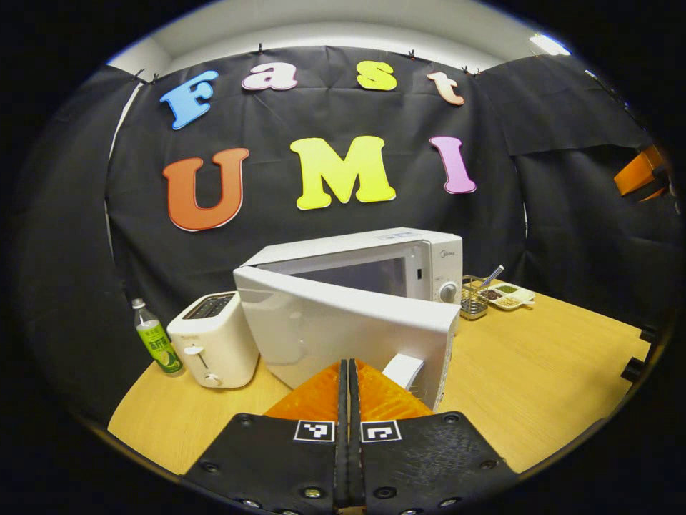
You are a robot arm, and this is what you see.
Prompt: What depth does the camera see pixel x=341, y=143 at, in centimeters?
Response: 71.2 centimeters

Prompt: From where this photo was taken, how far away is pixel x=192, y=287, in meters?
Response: 0.604 meters

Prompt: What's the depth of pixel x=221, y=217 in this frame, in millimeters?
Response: 621 millimeters

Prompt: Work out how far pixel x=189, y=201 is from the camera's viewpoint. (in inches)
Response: 22.9 inches

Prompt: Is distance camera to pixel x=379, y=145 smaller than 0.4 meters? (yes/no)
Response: no

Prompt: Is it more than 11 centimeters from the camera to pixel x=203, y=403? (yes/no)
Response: yes

